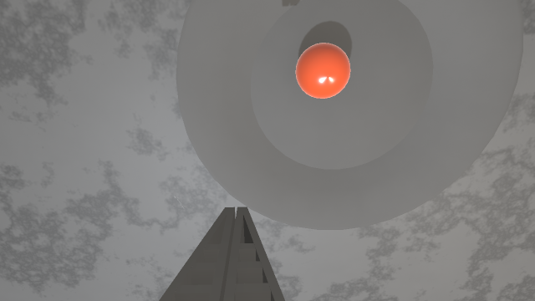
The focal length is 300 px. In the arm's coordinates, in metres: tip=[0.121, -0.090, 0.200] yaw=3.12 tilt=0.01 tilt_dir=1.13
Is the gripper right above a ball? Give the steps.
Ball: at (323, 70)
Spot straight below the gripper: (250, 109)
Gap right in the picture ≈ 0.051 m
Gap up in the picture ≈ 0.037 m
Picture right, in the arm's axes = (cos(yaw), sin(yaw)) = (cos(3.12), sin(3.12)) = (-1.000, 0.022)
Picture up, in the arm's axes = (-sin(yaw), cos(yaw)) = (-0.022, -1.000)
Move = gap right × picture right + gap up × picture up = 0.051 × (-1.000, 0.022) + 0.037 × (-0.022, -1.000) = (-0.052, -0.036) m
New position = tip + move = (0.121, -0.090) + (-0.052, -0.036) = (0.069, -0.126) m
Distance to move = √((-0.052)² + (-0.036)²) = 0.063 m
Lined up (within 0.02 m)? 0.063 ≥ 0.02, so no
